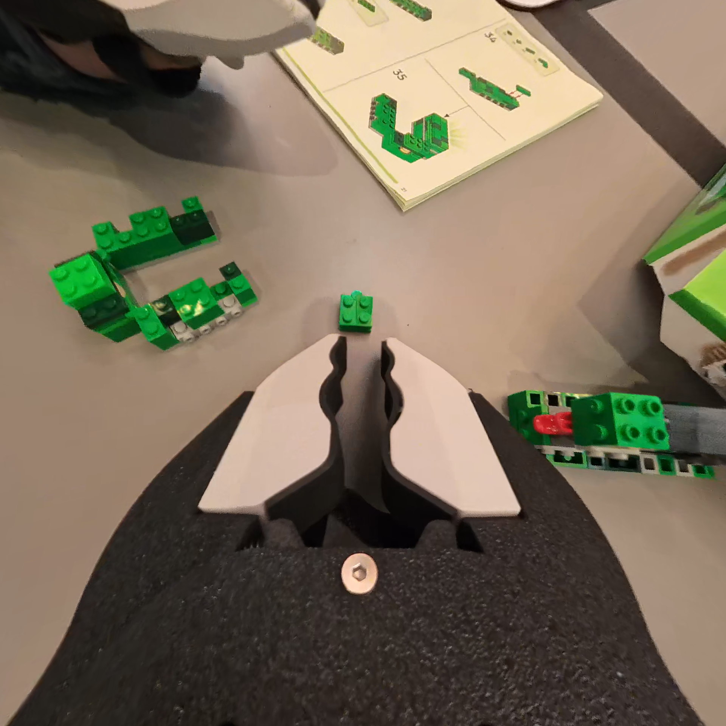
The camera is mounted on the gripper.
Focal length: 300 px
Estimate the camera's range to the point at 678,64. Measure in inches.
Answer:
9.3 in
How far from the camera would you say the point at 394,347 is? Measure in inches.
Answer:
4.6 in
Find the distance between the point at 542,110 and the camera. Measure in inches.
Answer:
8.1 in
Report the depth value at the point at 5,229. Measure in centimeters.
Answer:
15.1 cm
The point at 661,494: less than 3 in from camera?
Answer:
Nope
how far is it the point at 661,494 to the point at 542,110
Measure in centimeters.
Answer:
24.2 cm
